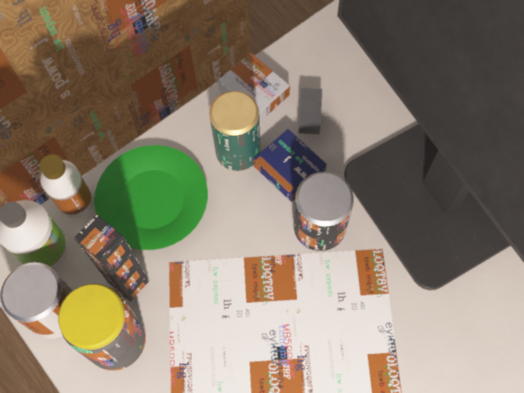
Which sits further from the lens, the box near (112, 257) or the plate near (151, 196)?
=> plate
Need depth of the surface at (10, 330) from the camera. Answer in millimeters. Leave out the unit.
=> 1797
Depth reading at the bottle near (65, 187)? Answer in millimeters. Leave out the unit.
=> 943
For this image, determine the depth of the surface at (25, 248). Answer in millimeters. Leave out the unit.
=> 908
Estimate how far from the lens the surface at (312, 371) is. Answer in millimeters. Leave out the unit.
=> 941
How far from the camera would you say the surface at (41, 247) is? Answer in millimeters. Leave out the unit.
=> 926
